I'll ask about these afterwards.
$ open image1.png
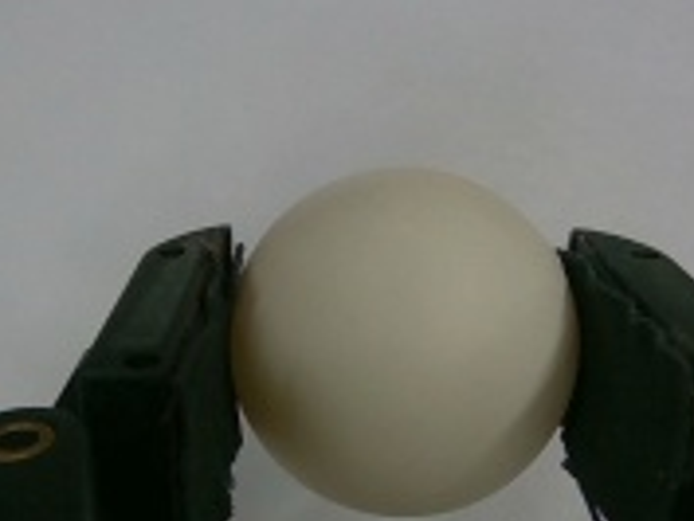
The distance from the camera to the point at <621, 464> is 7.6 centimeters.
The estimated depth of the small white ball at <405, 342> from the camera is 7.5 centimeters.
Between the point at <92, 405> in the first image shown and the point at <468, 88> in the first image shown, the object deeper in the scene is the point at <468, 88> in the first image shown.
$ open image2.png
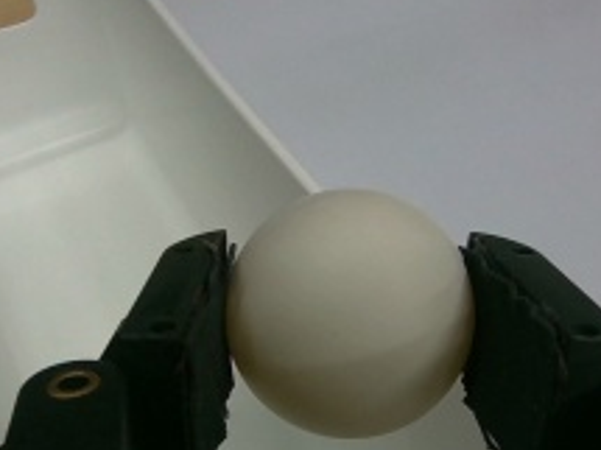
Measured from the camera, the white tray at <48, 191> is 27.4 centimeters away.
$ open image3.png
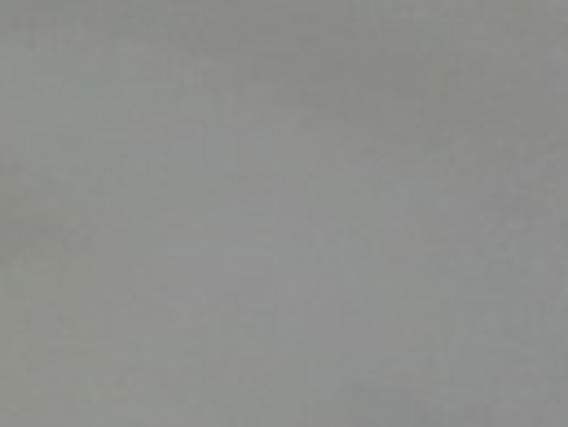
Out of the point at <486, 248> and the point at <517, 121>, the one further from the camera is the point at <517, 121>.
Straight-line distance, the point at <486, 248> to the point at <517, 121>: 6.9 centimeters.
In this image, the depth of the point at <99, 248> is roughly 25.8 centimeters.
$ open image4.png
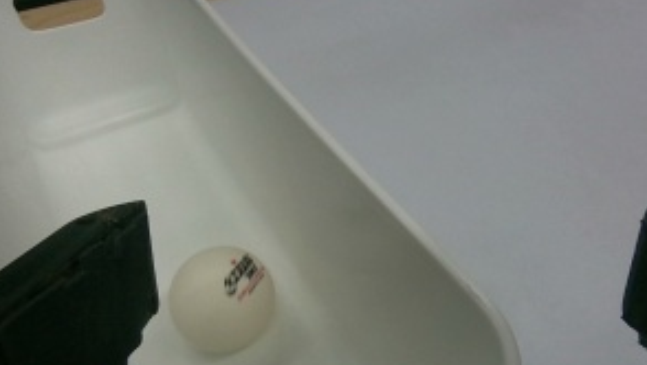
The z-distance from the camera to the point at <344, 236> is 15.8 centimeters.
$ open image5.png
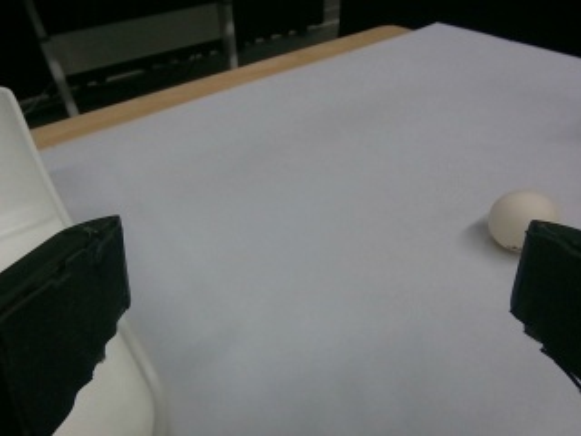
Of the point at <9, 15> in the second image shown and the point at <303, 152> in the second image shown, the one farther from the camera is the point at <9, 15> in the second image shown.
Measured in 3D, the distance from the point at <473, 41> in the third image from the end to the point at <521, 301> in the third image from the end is 14.6 centimeters.
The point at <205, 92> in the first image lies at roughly 22.2 centimeters from the camera.
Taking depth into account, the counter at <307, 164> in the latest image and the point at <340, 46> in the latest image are 33.8 centimeters apart.
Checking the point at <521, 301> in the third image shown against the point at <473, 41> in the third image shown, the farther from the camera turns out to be the point at <473, 41> in the third image shown.
